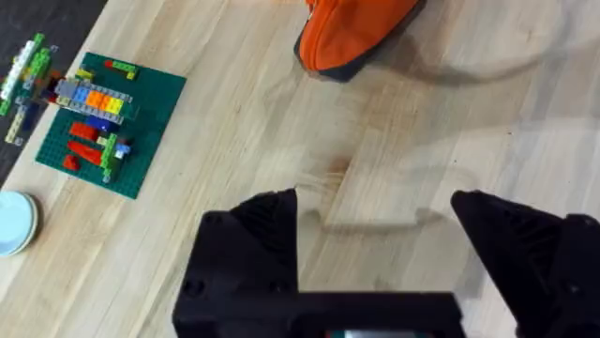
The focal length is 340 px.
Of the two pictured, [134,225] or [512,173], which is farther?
[134,225]

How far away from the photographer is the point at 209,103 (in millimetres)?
416

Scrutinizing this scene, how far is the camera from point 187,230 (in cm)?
38.7

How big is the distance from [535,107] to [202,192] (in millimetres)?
363

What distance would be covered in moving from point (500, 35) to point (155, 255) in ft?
1.475

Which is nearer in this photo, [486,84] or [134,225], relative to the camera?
[486,84]

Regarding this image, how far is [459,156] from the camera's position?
347 mm

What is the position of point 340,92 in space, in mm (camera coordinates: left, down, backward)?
(-49, -90, -387)

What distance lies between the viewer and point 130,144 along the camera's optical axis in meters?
0.420

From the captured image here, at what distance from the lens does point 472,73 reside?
1.191 feet

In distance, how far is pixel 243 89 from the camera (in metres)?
0.411

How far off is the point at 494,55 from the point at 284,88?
22.9 cm

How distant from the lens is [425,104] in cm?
36.6

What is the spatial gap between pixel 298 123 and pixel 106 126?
23.2 centimetres

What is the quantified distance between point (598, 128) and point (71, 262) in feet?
1.912

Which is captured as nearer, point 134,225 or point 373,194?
point 373,194

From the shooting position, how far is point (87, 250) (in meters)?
0.405

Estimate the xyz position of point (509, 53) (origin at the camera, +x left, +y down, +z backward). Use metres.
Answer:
(-0.224, -0.125, -0.360)

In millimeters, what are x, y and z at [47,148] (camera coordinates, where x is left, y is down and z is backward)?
(325, -31, -444)

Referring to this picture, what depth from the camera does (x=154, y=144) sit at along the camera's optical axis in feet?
1.365

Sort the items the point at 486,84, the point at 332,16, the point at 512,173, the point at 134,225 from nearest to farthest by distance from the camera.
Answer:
the point at 332,16
the point at 512,173
the point at 486,84
the point at 134,225

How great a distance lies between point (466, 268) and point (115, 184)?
0.398 m

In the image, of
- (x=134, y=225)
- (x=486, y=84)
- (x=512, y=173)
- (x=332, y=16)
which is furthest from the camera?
(x=134, y=225)
